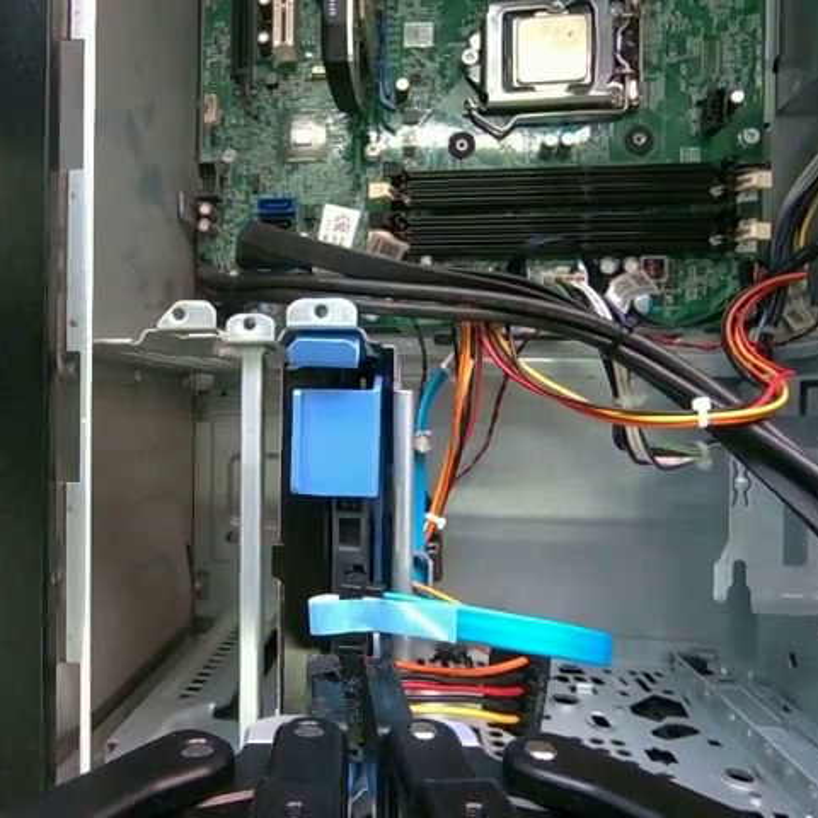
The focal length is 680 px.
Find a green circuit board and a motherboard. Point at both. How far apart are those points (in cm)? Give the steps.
Green circuit board: at (699, 43), depth ≈ 28.4 cm
Motherboard: at (435, 132), depth ≈ 29.9 cm
Offset across the image ≈ 11.5 cm
Depth offset = 29.9 - 28.4 = 1.5 cm
Total distance = sqrt(offset across the image^2 + depth offset^2) = sqrt(11.5^2 + 1.5^2) = 11.6 cm
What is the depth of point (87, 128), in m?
0.164
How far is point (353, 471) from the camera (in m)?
0.163
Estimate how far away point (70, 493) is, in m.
0.164
